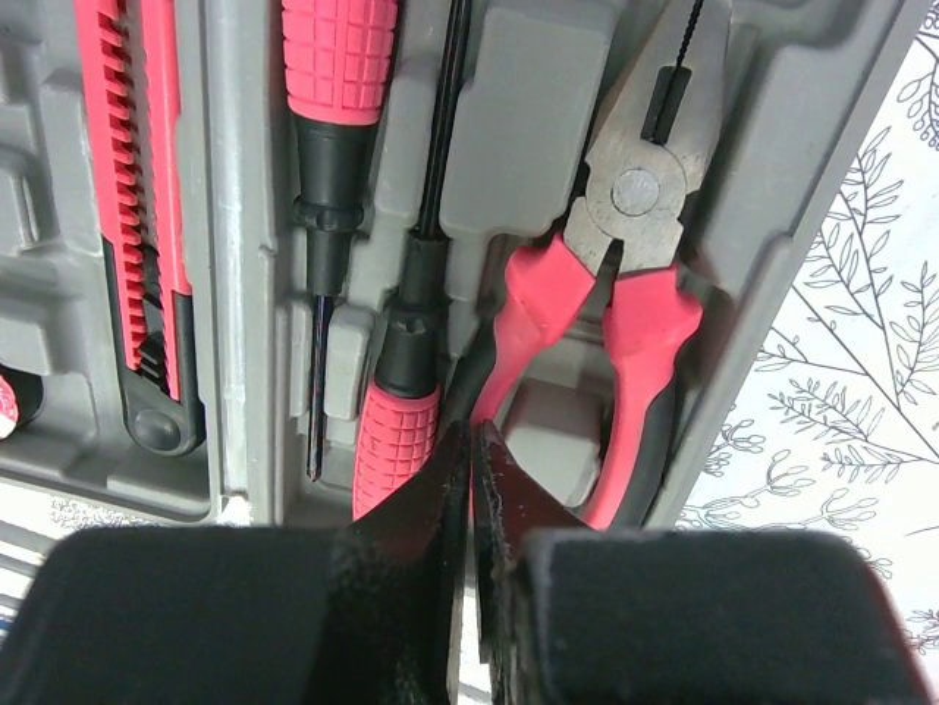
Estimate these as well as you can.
**Along the gripper's pointing direction, how far is the fingertip plane from the thicker pink-red-handled screwdriver seen at column 338, row 40? Say it as you would aloud.**
Four centimetres

**how far left-right is the grey plastic hinged case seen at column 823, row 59 relative to the hand
Say it as you would aloud.**
Right: six centimetres

**Sighting down the gripper, is the thicker pink-red-handled screwdriver seen at column 338, row 40 within 4 centimetres of that line?**
No

**Test item: indicate whether the flower-printed table cover seen at column 826, row 444 is located left or right of the gripper.**
Right

**Would a 5 centimetres advance of the TCP along its approach vector fall short of the grey plastic hinged case?**
No

**Determine the axial distance between the fingertips and the pliers. Say it as you would aloud.**
Three centimetres

**To center the gripper on the pliers, go left or right?**
Right

